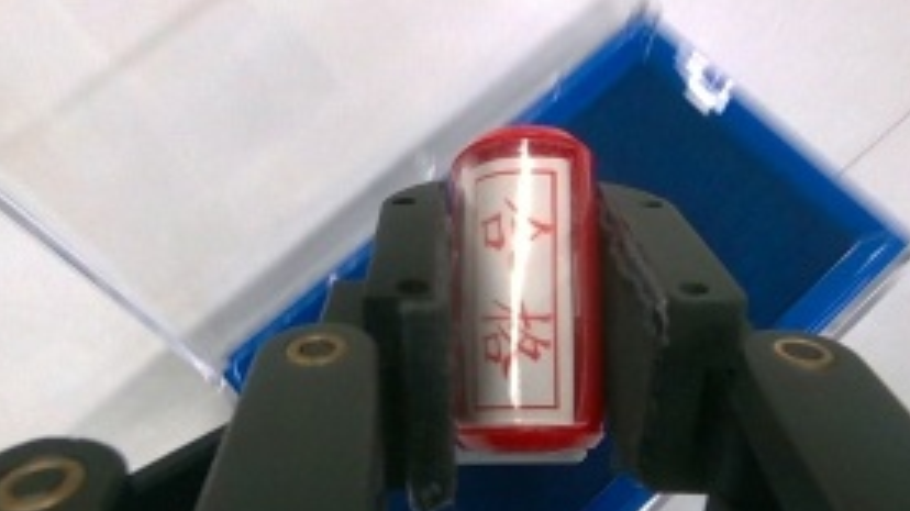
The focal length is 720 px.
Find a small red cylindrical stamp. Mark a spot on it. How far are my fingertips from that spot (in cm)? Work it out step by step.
Where the fingertips would meet: at (503, 282), depth ≈ 10.8 cm
Small red cylindrical stamp: at (525, 311), depth ≈ 10.1 cm
Ahead = object depth - fingertip depth = 10.1 - 10.8 = -0.7 cm
Right of the fingertips ≈ 0.3 cm
Down from the fingertips ≈ 0.4 cm
Distance = √(ahead² + right² + down²) = √((-0.7)² + 0.3² + 0.4²) = 0.9 cm
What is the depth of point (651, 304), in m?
0.086
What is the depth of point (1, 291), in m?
0.179
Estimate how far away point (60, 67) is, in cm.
19.7
